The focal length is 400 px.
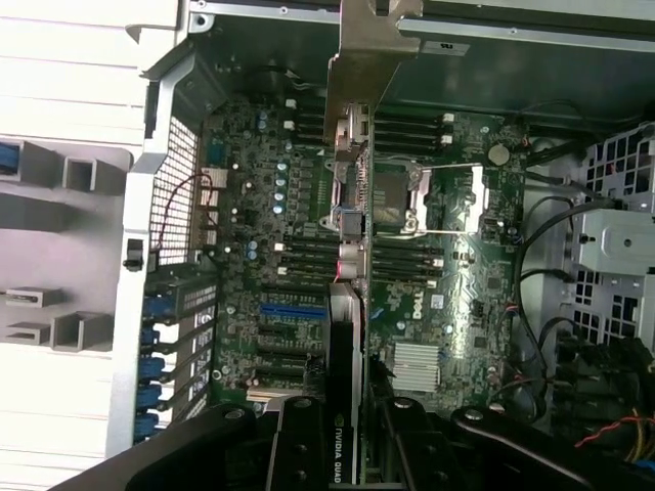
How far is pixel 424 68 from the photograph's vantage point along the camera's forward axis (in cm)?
31.0

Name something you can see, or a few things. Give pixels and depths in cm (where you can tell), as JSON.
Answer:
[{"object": "motherboard", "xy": [451, 276], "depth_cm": 38.7}, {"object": "gpu", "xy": [350, 206]}]

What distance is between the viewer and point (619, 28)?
0.785ft

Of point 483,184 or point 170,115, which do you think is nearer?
point 170,115

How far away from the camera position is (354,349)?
0.13 m

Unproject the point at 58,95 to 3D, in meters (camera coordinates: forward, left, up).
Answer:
(0.411, 0.277, 0.160)

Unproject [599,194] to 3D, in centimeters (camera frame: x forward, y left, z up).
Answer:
(37.0, -25.3, 5.1)

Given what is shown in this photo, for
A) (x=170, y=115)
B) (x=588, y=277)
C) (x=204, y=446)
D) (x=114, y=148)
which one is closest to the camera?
(x=204, y=446)

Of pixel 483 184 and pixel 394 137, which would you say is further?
pixel 394 137

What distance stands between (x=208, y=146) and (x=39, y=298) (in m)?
0.22

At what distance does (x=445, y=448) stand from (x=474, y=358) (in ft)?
1.09

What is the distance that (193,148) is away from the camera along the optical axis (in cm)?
34.1

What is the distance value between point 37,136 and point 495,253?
18.83 inches

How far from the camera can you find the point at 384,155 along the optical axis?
1.264 feet

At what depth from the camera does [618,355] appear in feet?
1.03

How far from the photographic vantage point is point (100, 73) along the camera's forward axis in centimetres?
41.1

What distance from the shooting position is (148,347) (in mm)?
276

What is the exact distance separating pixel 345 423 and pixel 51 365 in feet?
1.35
